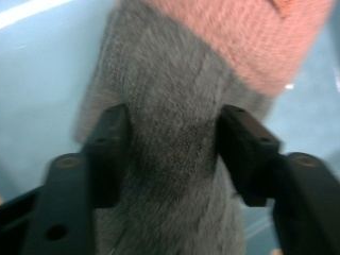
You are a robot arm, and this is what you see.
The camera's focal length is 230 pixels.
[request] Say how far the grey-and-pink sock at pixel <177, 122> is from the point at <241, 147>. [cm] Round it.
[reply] around 3 centimeters
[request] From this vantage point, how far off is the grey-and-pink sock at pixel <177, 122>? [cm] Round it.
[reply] around 10 centimeters
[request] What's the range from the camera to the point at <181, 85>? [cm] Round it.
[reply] around 10 centimeters
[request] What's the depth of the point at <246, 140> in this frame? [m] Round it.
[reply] around 0.08 meters
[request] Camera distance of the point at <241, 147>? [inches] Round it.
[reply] around 3 inches
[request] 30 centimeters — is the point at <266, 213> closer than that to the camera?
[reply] yes
